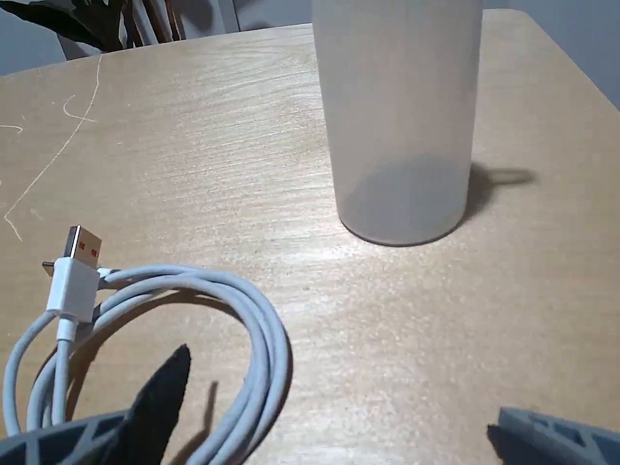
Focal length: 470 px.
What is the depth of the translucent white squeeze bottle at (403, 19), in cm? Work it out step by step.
Real span ≈ 4.8 cm
Opposite edges: (312, 22), (482, 18)
Span in pixels = √((482 - 312)² + (22 - 18)²) = 170 px
Distance from the camera = focal length × real span / span in pixels = 470 × 4.8 / 170 = 13.3 cm
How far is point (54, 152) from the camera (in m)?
0.269
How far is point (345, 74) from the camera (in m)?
0.136
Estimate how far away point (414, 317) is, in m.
0.151
